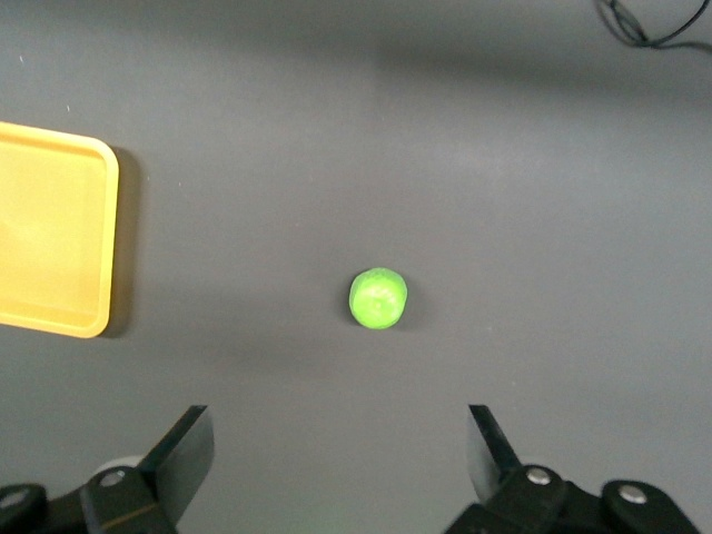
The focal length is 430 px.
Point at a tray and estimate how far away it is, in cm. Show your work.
Position in the image: (46, 239)
Edge pixels: (60, 132), (60, 334)
Size in pixels = 334 - 132 = 202 px
Physical size ≈ 26.8 cm
Distance = focal length * physical size / size in pixels = 430 * 26.8 / 202 = 57.0 cm
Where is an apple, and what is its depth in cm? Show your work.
Position in the image: (378, 299)
Edge pixels: (370, 329), (384, 268)
Size in pixels = sqrt((384 - 370)^2 + (329 - 268)^2) = 63 px
Physical size ≈ 7.6 cm
Distance = focal length * physical size / size in pixels = 430 * 7.6 / 63 = 51.9 cm
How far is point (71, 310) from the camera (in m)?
0.600
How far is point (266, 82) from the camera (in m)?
0.542
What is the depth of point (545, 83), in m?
0.529
